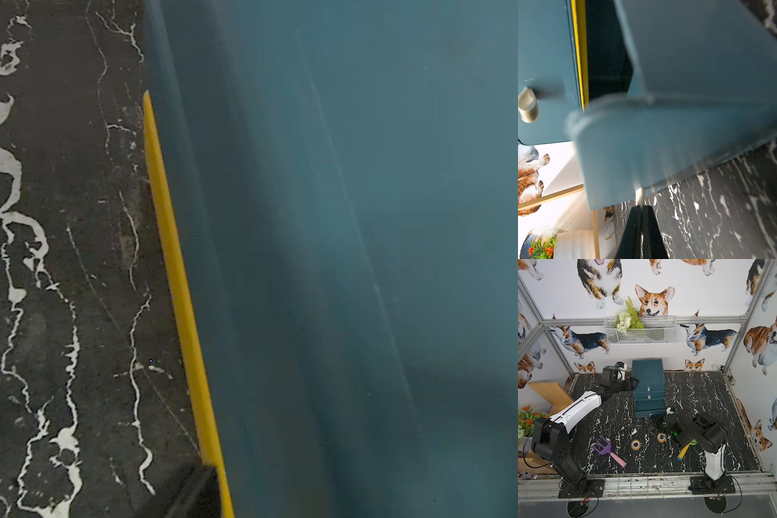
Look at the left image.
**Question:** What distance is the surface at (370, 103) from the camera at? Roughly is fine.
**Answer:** 114mm

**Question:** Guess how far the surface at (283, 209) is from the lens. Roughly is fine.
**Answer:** 104mm

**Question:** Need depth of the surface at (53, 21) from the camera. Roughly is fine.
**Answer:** 360mm

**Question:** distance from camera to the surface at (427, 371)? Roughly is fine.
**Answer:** 98mm

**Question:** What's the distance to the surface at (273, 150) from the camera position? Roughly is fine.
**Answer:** 107mm

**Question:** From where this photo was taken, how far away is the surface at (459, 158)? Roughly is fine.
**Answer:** 112mm

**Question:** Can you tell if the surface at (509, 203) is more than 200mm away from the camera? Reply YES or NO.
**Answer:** NO

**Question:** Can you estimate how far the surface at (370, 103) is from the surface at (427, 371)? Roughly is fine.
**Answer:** 53mm

